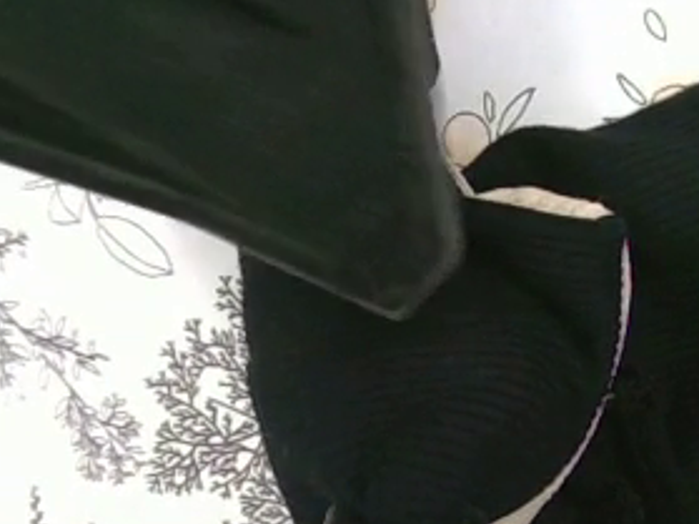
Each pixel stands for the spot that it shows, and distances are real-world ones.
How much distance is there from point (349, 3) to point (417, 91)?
11 millimetres

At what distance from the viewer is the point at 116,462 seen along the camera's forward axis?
201 millimetres

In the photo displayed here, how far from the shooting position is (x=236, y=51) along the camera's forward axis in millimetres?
90

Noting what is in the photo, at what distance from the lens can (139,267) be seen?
0.204 meters

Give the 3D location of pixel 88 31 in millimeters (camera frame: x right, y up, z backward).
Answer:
(-22, 19, -88)

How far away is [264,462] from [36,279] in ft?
0.215

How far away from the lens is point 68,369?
20.8 centimetres

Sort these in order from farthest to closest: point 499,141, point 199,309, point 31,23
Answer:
point 199,309
point 499,141
point 31,23

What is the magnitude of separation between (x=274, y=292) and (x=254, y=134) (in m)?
0.052

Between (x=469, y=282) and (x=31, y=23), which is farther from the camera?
(x=469, y=282)

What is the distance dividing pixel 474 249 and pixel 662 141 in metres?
0.042

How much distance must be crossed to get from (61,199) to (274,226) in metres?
0.125

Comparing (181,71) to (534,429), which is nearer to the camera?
(181,71)

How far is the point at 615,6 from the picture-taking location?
0.564 ft

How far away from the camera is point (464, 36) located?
18.2 cm

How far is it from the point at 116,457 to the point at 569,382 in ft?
0.350

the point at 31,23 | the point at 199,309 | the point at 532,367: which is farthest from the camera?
the point at 199,309

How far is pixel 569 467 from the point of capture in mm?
138

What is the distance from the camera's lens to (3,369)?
0.704ft

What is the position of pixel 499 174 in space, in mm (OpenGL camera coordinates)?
(24, 14, -160)

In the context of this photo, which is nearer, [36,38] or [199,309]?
[36,38]

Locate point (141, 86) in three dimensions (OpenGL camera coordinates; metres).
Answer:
(-0.018, 0.015, -0.091)

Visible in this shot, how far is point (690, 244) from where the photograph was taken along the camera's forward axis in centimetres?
14.7
